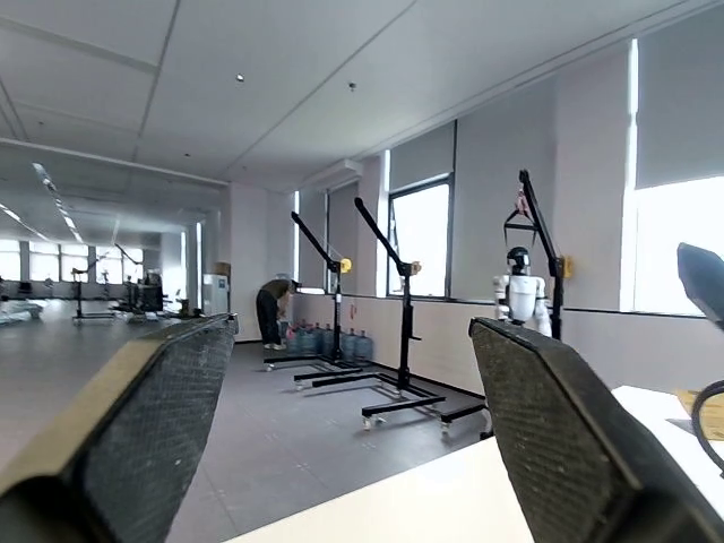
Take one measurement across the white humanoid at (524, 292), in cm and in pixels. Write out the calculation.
Real size ≈ 27.9 cm
Opposite edges: (496, 295), (544, 290)
Size in pixels = √((544 − 496)² + (295 − 290)²) = 48 px
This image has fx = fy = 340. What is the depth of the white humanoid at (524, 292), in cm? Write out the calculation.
Depth = focal length × real size ÷ size in pixels = 340 × 27.9 ÷ 48 = 197.6 cm
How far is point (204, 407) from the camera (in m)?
0.081
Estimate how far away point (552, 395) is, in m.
0.062
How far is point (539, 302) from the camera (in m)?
1.980
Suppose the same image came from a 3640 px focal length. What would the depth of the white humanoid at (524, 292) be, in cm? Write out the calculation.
Depth = focal length × real size ÷ size in pixels = 3640 × 27.9 ÷ 48 = 2115.8 cm
